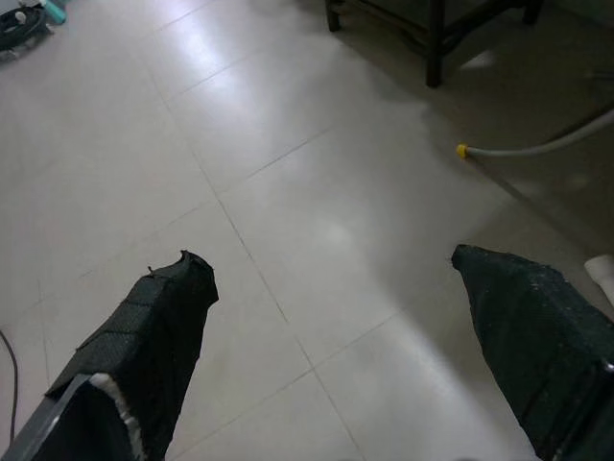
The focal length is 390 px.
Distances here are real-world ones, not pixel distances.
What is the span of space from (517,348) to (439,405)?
0.78 meters

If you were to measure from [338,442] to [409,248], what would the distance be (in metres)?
0.44

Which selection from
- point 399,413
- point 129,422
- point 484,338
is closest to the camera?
point 129,422

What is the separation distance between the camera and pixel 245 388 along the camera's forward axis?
85.8cm

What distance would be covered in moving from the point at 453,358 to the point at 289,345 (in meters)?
0.34

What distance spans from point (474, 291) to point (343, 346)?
79.4cm

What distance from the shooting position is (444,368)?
2.601 ft

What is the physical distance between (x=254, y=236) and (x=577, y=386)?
1008 millimetres

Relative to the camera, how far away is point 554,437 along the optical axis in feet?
0.22

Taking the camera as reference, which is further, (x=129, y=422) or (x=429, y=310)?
(x=429, y=310)

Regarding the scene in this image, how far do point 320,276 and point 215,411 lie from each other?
0.37 metres

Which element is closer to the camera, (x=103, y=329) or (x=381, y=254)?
(x=103, y=329)

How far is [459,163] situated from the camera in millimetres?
1012

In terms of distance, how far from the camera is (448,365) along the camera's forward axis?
2.603ft

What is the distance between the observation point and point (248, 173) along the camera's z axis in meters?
1.18

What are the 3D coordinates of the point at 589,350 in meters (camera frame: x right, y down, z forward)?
(0.042, 0.018, 0.060)

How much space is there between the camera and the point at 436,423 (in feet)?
2.46

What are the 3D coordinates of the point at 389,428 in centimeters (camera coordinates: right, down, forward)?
(14.7, 37.6, 76.2)

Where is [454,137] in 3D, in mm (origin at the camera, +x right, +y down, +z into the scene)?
(376, -251, 1058)

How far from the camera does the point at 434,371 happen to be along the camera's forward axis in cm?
79.4

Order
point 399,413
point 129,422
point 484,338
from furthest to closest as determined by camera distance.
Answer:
point 399,413, point 484,338, point 129,422

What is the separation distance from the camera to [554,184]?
0.92 metres

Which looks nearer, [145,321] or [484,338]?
[145,321]
